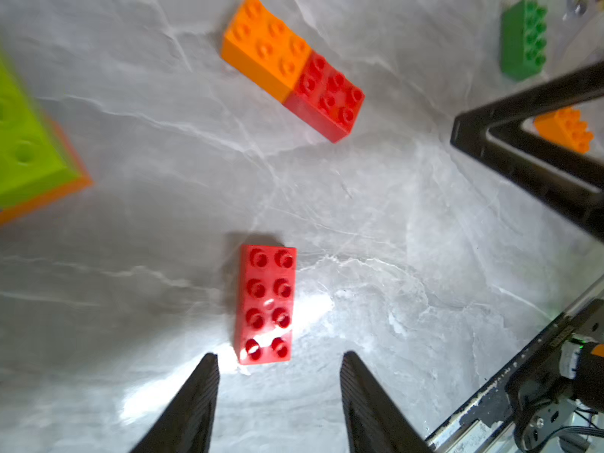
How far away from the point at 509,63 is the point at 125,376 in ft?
1.373

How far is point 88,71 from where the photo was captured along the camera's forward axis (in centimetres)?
12.7

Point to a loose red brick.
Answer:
(265,304)

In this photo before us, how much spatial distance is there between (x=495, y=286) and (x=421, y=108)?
0.182m

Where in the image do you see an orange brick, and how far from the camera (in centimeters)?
(564, 129), 29.9 centimeters

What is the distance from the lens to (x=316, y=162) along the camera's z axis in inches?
7.39

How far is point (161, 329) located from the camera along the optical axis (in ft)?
0.462

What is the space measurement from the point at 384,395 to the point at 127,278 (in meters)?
0.135

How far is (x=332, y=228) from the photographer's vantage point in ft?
0.631

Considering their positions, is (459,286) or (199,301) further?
(459,286)

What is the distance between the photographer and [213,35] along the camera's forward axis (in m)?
0.158

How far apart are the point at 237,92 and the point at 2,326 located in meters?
0.172

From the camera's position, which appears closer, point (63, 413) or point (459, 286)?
point (63, 413)

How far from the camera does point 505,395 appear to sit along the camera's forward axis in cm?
27.5

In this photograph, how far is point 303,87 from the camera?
0.529 feet

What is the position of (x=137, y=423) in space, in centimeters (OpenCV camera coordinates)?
(-9.2, 10.3, 13.5)

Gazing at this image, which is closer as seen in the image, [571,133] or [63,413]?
[63,413]

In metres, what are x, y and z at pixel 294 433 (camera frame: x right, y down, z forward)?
(-0.006, 0.132, 0.176)

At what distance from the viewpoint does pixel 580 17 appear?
0.365m
